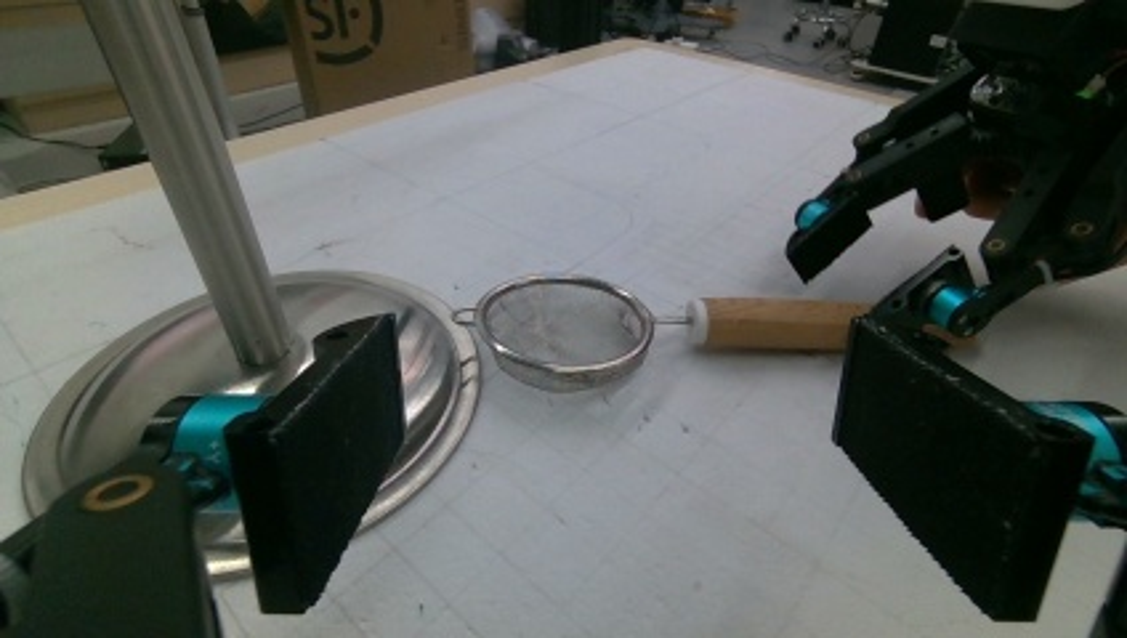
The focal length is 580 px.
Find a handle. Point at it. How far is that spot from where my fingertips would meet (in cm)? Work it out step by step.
Where the fingertips would meet: pixel (613, 357), depth ≈ 11.4 cm
Handle: pixel (745, 325), depth ≈ 23.1 cm
Forward = object depth - fingertip depth = 23.1 - 11.4 = 11.7 cm
Right of the fingertips ≈ 6.3 cm
Down from the fingertips ≈ -0.5 cm
Straight-line distance = √(forward² + right² + down²) = √(11.7² + 6.3² + (-0.5)²) = 13.3 cm
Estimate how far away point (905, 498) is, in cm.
8.0
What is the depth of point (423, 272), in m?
0.278
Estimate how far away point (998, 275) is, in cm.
20.5
